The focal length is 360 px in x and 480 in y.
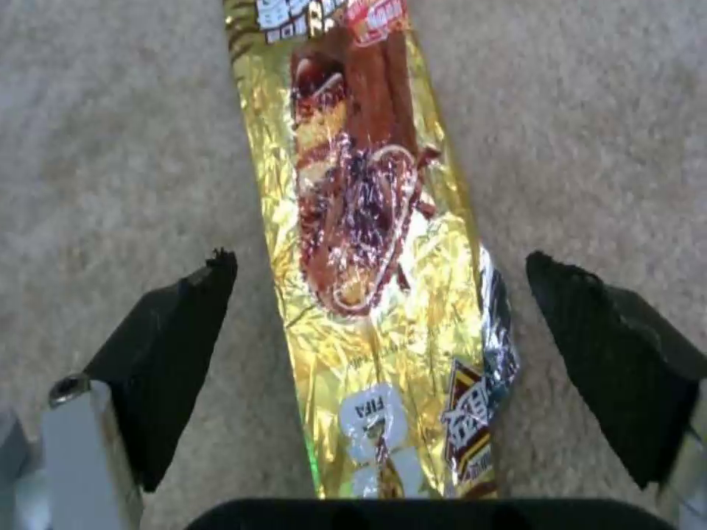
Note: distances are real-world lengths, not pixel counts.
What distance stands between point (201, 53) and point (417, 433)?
153 millimetres

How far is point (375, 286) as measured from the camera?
0.405ft

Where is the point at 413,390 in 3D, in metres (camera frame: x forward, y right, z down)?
(0.115, 0.019, 0.030)

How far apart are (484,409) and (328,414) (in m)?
0.050

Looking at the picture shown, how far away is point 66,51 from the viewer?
0.174 meters

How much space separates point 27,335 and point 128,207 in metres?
0.055

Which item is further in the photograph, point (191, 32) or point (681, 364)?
point (191, 32)

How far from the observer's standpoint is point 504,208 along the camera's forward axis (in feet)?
0.432

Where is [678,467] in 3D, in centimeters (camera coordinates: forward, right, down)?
(7.2, 6.5, 3.0)

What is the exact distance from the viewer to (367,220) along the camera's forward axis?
0.128 metres

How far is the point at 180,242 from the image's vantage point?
14.6cm

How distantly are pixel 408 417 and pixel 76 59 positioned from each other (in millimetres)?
197

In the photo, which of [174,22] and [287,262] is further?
[174,22]

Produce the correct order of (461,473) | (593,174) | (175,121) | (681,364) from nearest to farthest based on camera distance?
(681,364) < (461,473) < (593,174) < (175,121)

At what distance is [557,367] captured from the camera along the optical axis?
12.0 centimetres

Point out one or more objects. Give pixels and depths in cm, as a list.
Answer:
- wrapper [376,257]: 12.5 cm

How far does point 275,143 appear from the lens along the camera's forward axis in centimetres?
14.1

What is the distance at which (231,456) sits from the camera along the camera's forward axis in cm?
12.7
